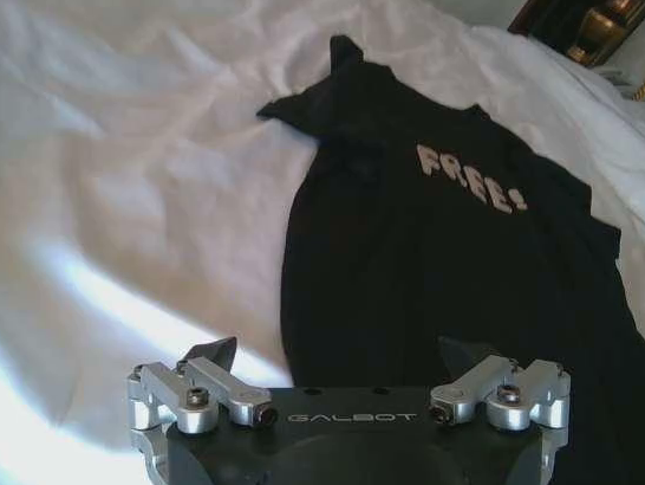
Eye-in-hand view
is the point at (626,415) behind the point at (53,91) depth-wise
Return a boolean.

True

which is nearer, the point at (338,316) or the point at (129,346)

The point at (129,346).

Tell which is farther away: the point at (408,86) or the point at (405,251).

The point at (408,86).

